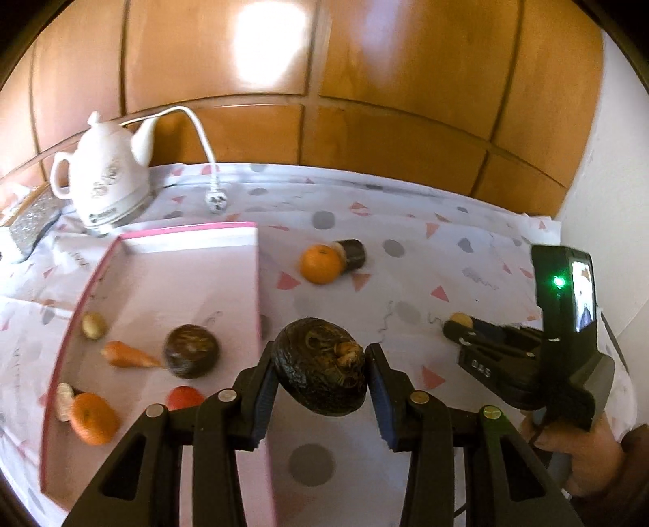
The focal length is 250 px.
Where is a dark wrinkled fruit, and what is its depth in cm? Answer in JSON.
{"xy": [321, 371], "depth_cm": 9.4}
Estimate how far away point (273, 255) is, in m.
0.27
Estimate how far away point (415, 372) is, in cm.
19.7
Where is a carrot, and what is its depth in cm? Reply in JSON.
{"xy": [128, 356], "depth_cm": 14.7}
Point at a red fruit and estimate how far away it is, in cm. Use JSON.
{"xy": [185, 397], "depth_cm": 13.0}
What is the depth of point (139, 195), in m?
0.31
